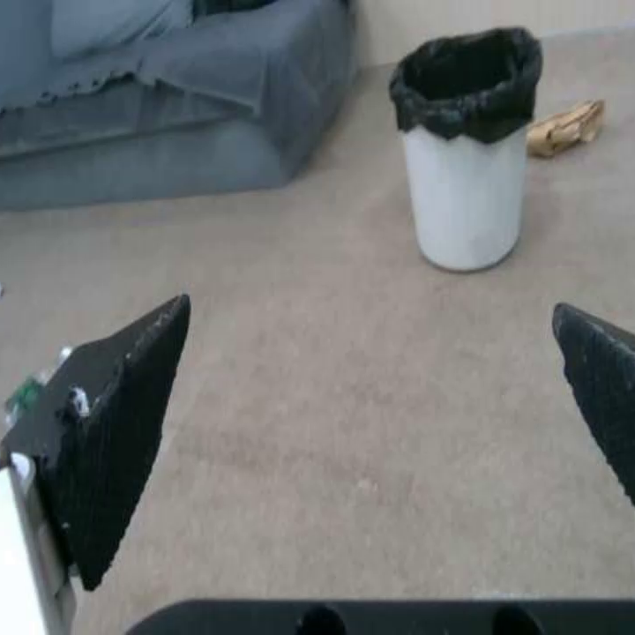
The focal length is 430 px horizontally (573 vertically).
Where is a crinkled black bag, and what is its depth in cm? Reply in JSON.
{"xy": [435, 85], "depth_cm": 83.9}
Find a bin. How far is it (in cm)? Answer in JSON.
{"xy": [464, 170], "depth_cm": 71.1}
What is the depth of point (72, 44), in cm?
168.4
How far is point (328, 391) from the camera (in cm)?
71.1
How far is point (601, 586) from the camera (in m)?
0.45
